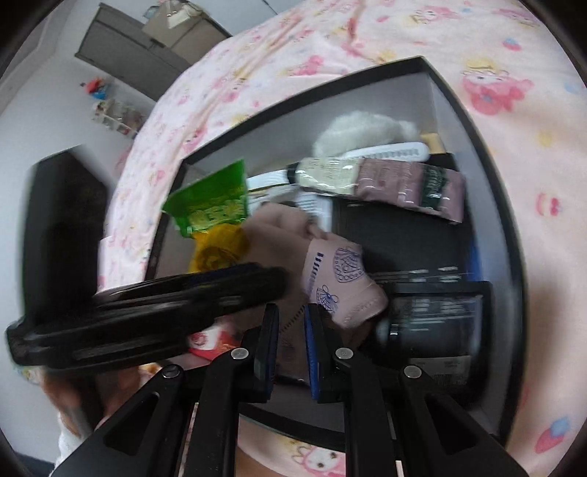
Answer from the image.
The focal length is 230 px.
Q1. Is it the spot at pixel (x=415, y=399) or the spot at pixel (x=399, y=133) that's farther from the camera?
A1. The spot at pixel (x=399, y=133) is more distant.

Q2. For the spot at pixel (x=116, y=195) and the spot at pixel (x=381, y=97), how much farther from the camera is the first? Round it.
A2. Looks like 74 centimetres.

Q3. Which one's nearer, the spot at pixel (x=375, y=88) or the spot at pixel (x=183, y=253)?
A3. Looks like the spot at pixel (x=375, y=88).

